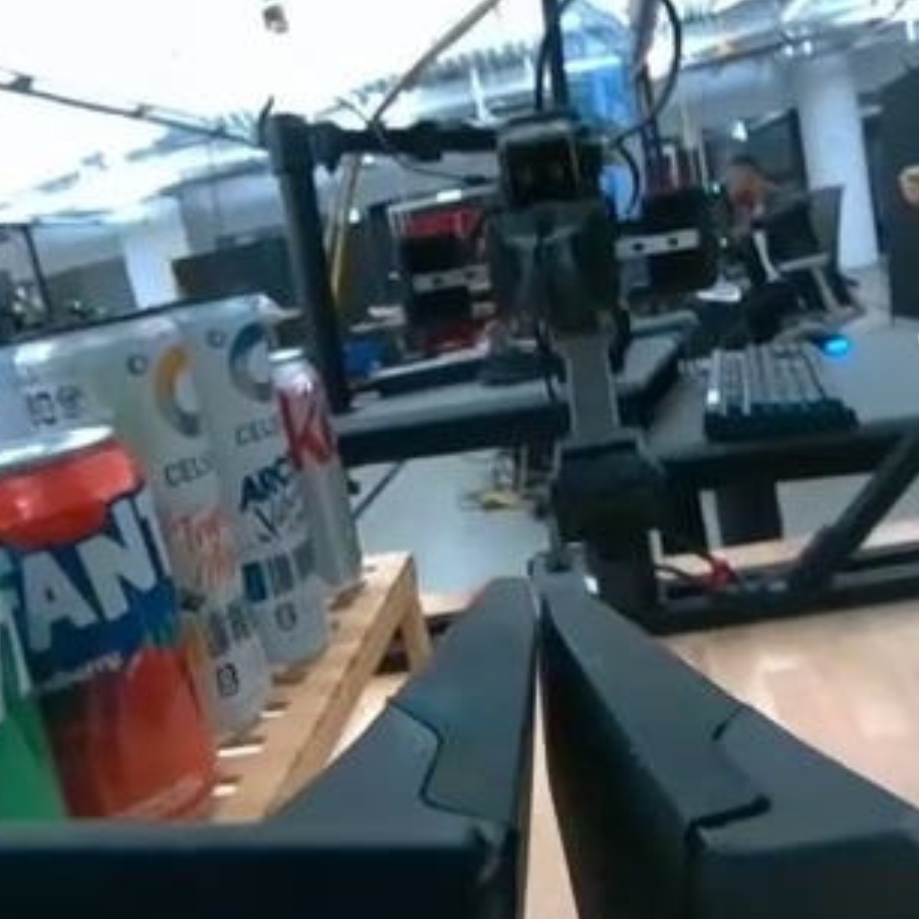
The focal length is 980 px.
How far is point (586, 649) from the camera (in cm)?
8.6
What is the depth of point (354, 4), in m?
4.747
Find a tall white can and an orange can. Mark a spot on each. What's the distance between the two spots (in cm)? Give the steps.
Tall white can: pixel (227, 335), depth ≈ 38.2 cm
Orange can: pixel (52, 501), depth ≈ 26.5 cm
Offset in the image plane ≈ 6.3 cm
Depth offset = 38.2 - 26.5 = 11.7 cm
Total distance = √(offset in the image plane² + depth offset²) = √(6.3² + 11.7²) = 13.3 cm
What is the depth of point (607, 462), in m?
0.748
